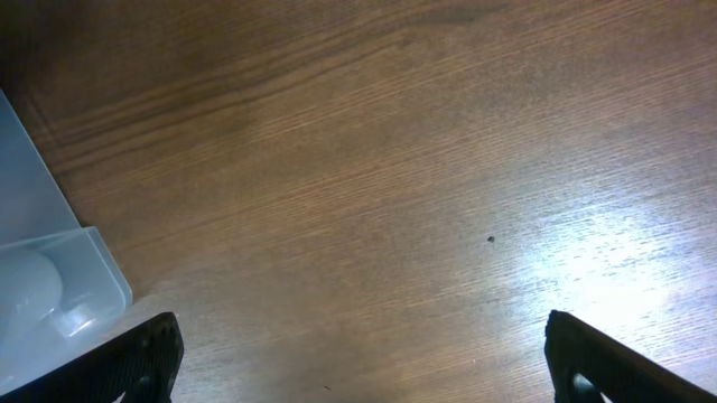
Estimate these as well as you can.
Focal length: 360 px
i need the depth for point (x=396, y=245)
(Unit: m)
0.269m.

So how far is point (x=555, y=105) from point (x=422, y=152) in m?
0.093m.

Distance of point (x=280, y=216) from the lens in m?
0.270m.

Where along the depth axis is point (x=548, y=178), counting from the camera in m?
0.253m.

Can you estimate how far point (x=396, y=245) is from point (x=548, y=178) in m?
0.117m.

